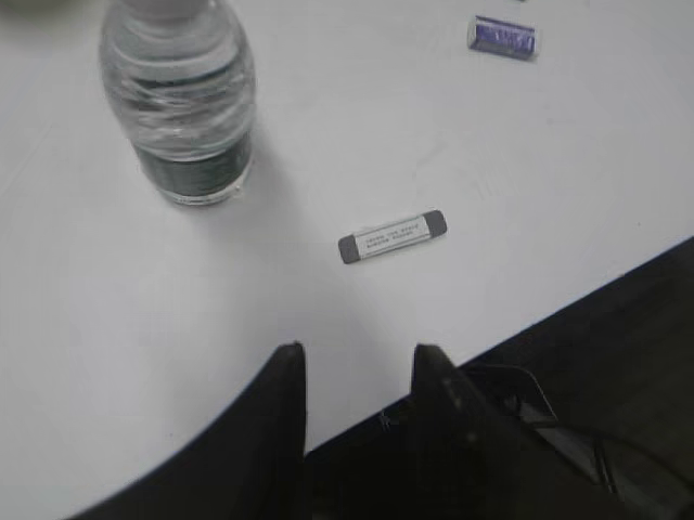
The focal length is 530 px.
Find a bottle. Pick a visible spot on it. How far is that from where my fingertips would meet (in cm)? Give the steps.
Where the fingertips would meet: at (359, 397), depth ≈ 12.0 cm
Bottle: at (177, 60), depth ≈ 17.7 cm
Ahead = object depth - fingertip depth = 17.7 - 12.0 = 5.7 cm
Right of the fingertips ≈ -5.9 cm
Down from the fingertips ≈ -9.5 cm
Straight-line distance = √(ahead² + right² + down²) = √(5.7² + (-5.9)² + (-9.5)²) = 12.6 cm
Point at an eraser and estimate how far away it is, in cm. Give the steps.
Location: (415, 230)
Opposite edges: (341, 252), (444, 220)
Apparent size = √((444 - 341)² + (252 - 220)²) = 108 px
Physical size ≈ 6.6 cm
Depth = focal length × physical size / apparent size = 530 × 6.6 / 108 = 32.4 cm
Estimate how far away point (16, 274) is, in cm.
27.7
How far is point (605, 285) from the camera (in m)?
0.34
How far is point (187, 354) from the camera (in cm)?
28.3
